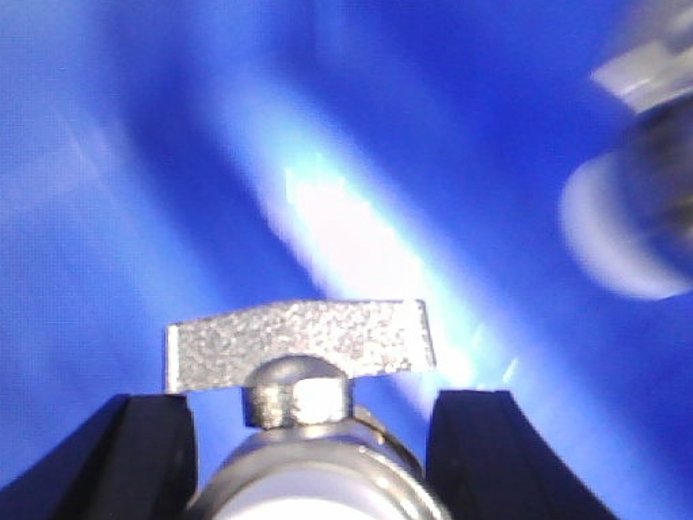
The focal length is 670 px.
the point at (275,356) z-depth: 11 centimeters
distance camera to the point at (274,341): 11 centimeters
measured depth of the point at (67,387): 30 centimeters
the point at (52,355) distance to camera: 31 centimeters
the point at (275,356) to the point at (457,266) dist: 24 centimeters
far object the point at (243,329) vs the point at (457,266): the point at (457,266)
